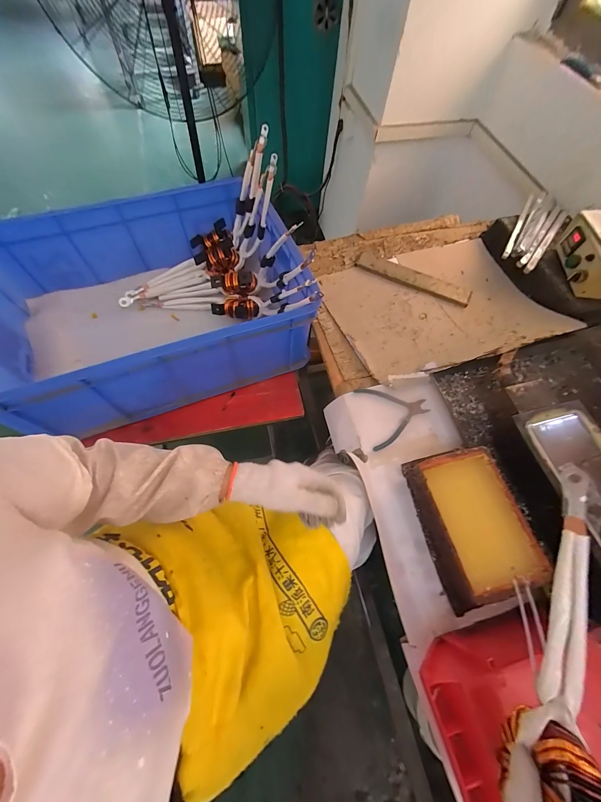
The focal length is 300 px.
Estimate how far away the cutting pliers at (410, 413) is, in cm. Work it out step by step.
Edges: (352, 393), (428, 411)
Real size across the view ≈ 15.5 cm
Size in the image = √((428 − 352)² + (411 − 393)²) = 78 px
Depth = focal length × real size / size in the image = 300 × 15.5 / 78 = 59.6 cm
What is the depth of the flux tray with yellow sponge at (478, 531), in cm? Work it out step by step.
Edges: (452, 451), (505, 601)
Real size across the view ≈ 25.2 cm
Size in the image = √((505 − 452)² + (601 − 451)²) = 159 px
Depth = focal length × real size / size in the image = 300 × 25.2 / 159 = 47.5 cm
